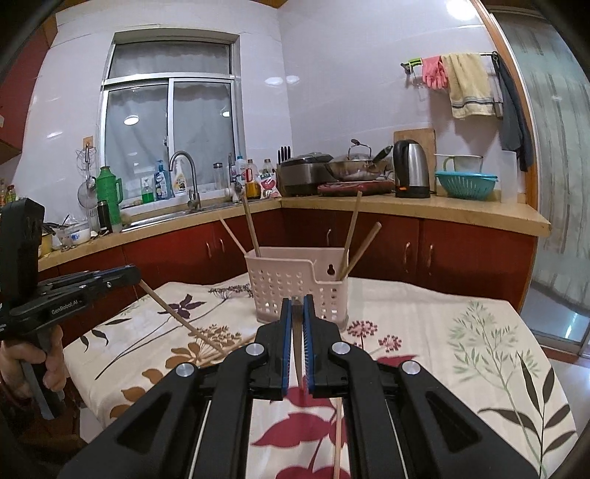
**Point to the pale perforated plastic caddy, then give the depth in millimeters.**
column 297, row 284, 385 millimeters

